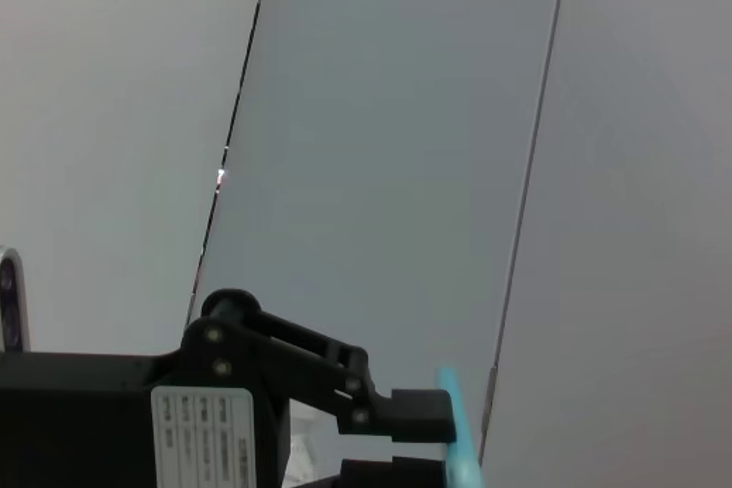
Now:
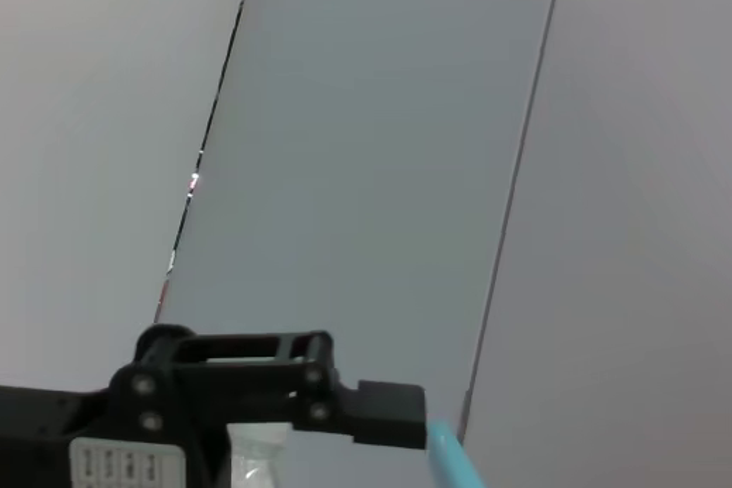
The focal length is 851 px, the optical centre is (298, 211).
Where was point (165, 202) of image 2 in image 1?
[193, 197]
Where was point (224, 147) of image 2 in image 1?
[248, 142]
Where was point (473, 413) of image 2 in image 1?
[499, 389]
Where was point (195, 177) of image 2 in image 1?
[221, 172]
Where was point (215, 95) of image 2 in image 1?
[237, 91]
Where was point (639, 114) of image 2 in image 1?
[651, 93]
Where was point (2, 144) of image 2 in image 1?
[35, 148]
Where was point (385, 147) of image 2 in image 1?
[404, 135]
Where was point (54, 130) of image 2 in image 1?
[84, 132]
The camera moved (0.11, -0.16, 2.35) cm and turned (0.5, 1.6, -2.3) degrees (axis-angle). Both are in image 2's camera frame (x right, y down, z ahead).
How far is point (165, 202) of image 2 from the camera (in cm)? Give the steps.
Same point in image 1: (193, 197)
Lens distortion: small
Without the rotation = (193, 197) rotated by (-0.5, -1.6, 2.3) degrees = (169, 200)
Shift in x = 169 - 165 = 4 px, too small to triangulate
Depth ≈ 89.6 cm
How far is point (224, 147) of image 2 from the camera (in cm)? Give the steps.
Same point in image 1: (248, 142)
Lens distortion: small
Without the rotation = (248, 142) rotated by (-0.5, -1.6, 2.3) degrees = (227, 147)
Shift in x = 227 - 224 = 3 px, too small to triangulate
Depth ≈ 89.4 cm
